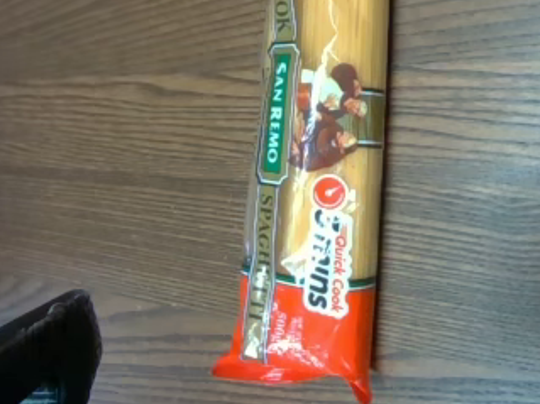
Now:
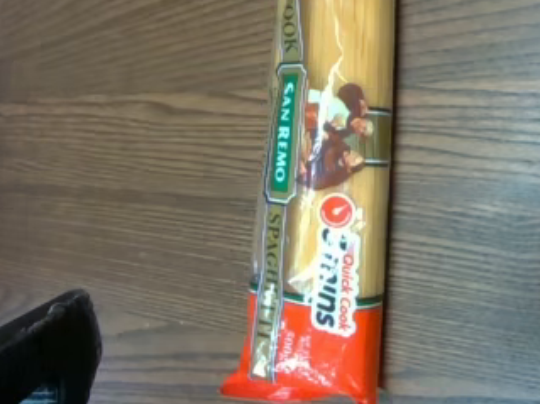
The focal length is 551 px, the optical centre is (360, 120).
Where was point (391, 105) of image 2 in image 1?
[385, 86]
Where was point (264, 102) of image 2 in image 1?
[257, 83]
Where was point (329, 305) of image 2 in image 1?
[321, 286]
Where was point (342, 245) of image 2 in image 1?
[335, 227]
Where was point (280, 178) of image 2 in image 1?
[272, 159]
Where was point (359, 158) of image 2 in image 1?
[353, 139]
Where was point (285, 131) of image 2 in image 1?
[277, 111]
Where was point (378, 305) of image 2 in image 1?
[371, 286]
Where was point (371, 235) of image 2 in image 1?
[364, 217]
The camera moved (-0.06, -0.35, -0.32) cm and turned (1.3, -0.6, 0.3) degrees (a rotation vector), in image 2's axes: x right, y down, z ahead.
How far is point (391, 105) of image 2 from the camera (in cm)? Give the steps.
In image 1: (385, 86)
Lens distortion: small
Corrected for the turn = (385, 86) rotated by (-1.3, 0.6, -0.3) degrees = (391, 98)
Parallax in y = 98 - 105 = -7 px, too small to triangulate
Estimated depth ≈ 31.7 cm
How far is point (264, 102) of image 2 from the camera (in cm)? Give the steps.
In image 1: (257, 83)
Lens distortion: small
Corrected for the turn = (257, 83) rotated by (-1.3, 0.6, -0.3) degrees = (263, 96)
Parallax in y = 96 - 102 = -6 px, too small to triangulate
Estimated depth ≈ 37.0 cm
